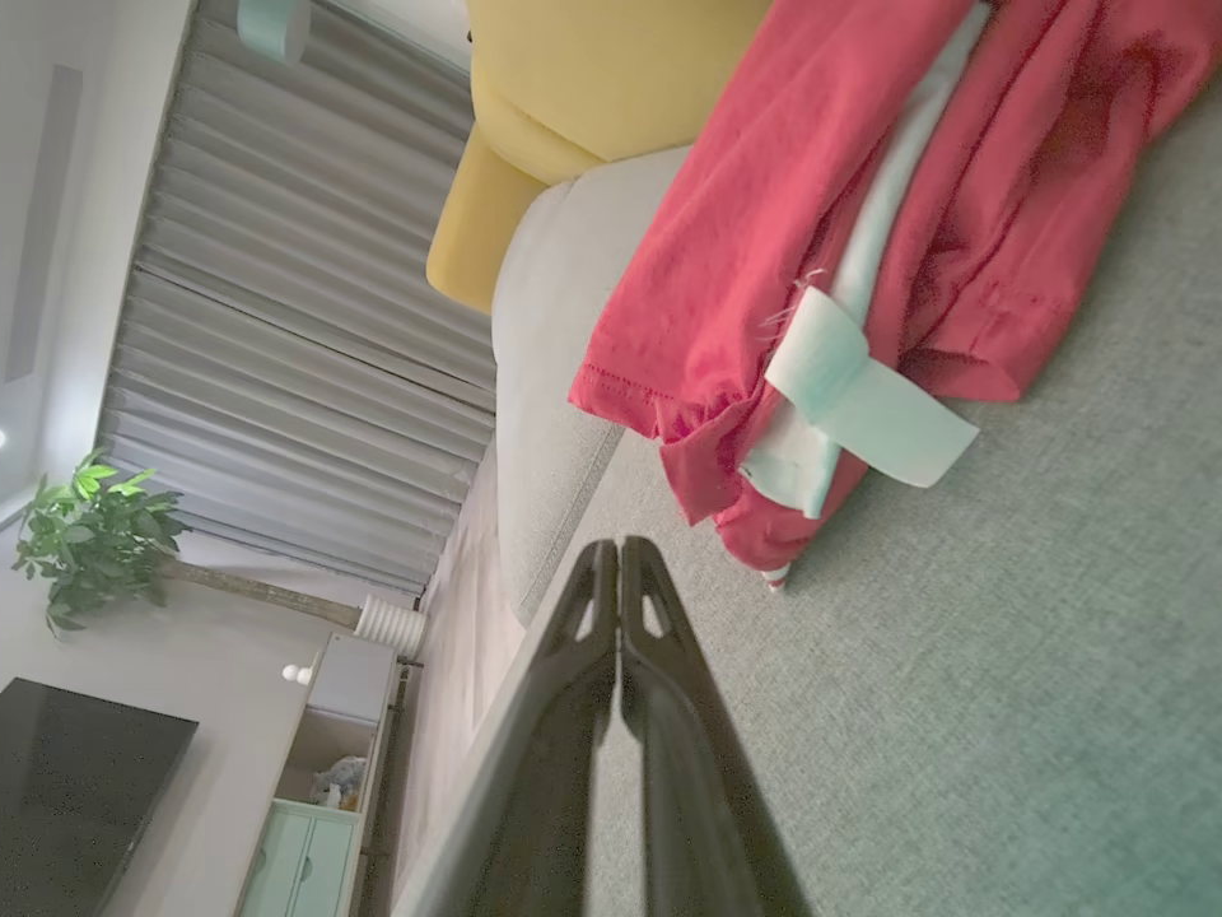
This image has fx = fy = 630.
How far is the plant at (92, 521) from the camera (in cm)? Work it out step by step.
True span ≈ 67.6 cm
Opposite edges: (76, 468), (117, 602)
Span in the image = √((117 - 76)² + (602 - 468)²) = 140 px
Distance from the camera = focal length × true span / span in the image = 630 × 67.6 / 140 = 304.2 cm
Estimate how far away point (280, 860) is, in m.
2.063
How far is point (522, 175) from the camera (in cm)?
250.4
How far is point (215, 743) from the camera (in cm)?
268.3
